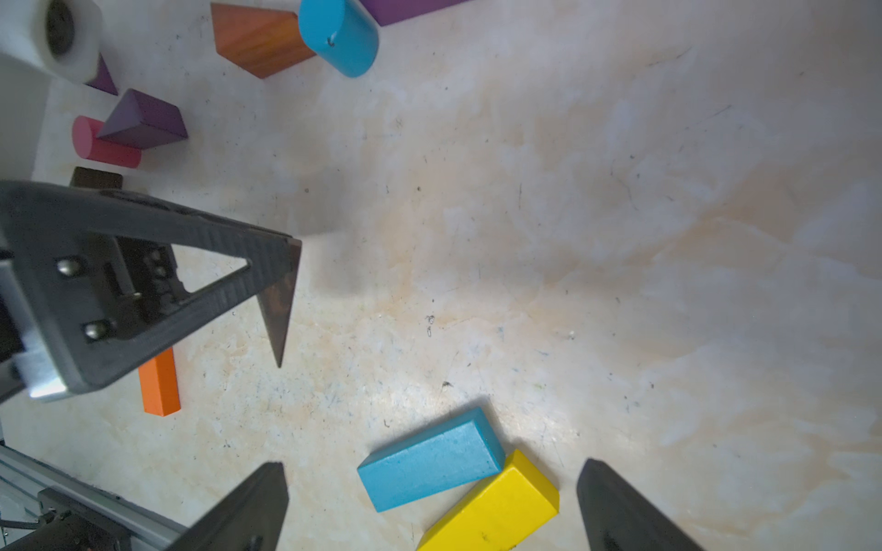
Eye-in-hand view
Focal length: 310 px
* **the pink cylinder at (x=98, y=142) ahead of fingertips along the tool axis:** 0.195 metres
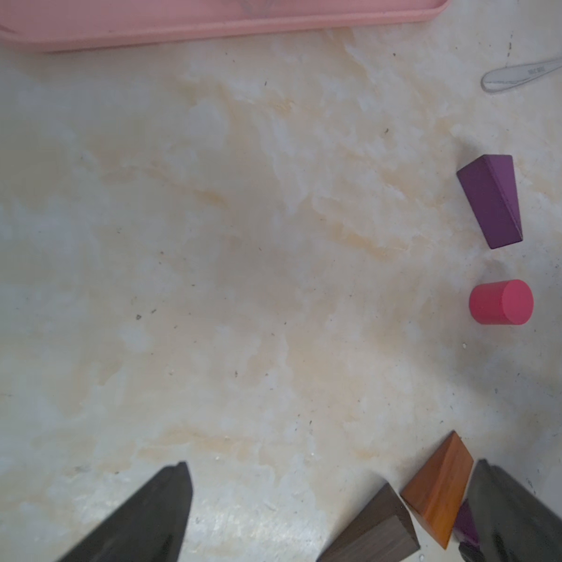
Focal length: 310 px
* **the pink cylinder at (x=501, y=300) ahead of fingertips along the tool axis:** 0.127 metres
